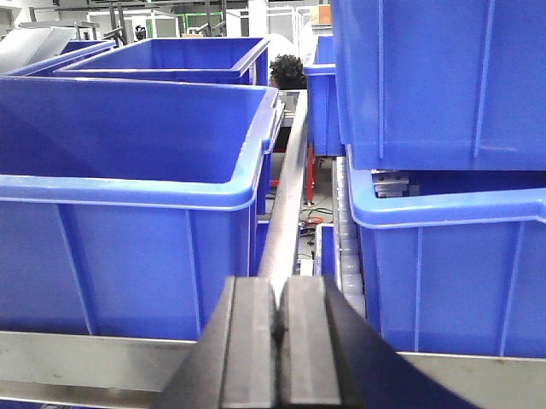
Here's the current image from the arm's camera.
<question>Hey, which is nearer the camera, the spot at (285, 218) or the spot at (303, 377)? Return JSON.</question>
<answer>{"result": "spot at (303, 377)"}</answer>
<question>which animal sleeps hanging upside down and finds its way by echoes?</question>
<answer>many bats do that, roosting upside down and using echolocation to get around.</answer>
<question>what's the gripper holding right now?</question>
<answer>nothing that can be seen</answer>
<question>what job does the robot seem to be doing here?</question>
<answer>maybe handling or picking from storage bins</answer>
<question>Okay, the blue box at (128, 136) versus the spot at (108, 242): which one's closer to the camera? Return JSON.</question>
<answer>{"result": "spot at (108, 242)"}</answer>
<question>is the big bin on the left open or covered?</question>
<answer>it's open at the top, with no lid on it.</answer>
